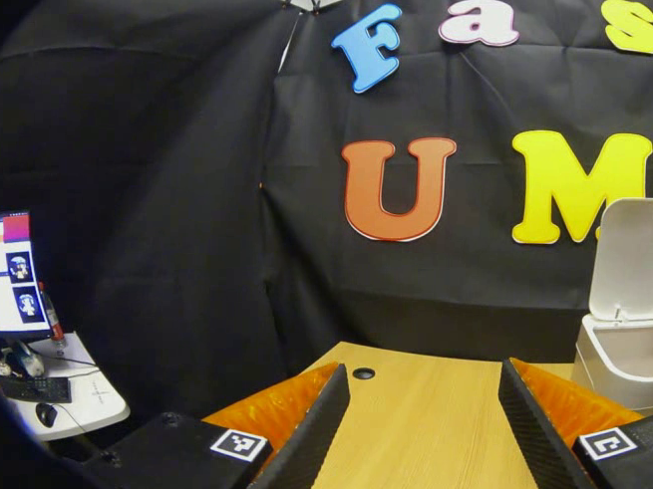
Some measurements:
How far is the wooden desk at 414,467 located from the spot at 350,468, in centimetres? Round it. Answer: Approximately 10 centimetres.
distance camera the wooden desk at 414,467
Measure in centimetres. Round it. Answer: Approximately 38 centimetres.
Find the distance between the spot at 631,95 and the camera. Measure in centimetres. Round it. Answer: Approximately 40 centimetres.
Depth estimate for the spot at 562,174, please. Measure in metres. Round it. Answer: Approximately 0.54 metres.
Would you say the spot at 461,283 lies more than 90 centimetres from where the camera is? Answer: No.
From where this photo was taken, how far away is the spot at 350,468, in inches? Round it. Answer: Approximately 15 inches.
